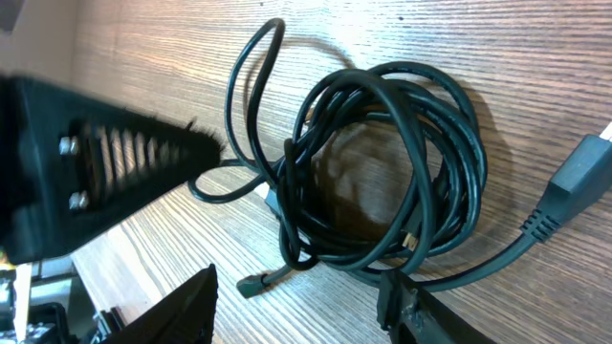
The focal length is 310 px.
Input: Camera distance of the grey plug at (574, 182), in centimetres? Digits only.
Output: 10.2
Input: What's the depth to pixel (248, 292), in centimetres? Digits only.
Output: 24.8
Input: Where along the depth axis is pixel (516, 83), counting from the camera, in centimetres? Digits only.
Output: 13.5
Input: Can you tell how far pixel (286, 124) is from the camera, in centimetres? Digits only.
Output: 22.6
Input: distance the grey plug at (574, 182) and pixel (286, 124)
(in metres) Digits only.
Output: 0.165
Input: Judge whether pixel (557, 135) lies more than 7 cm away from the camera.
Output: yes
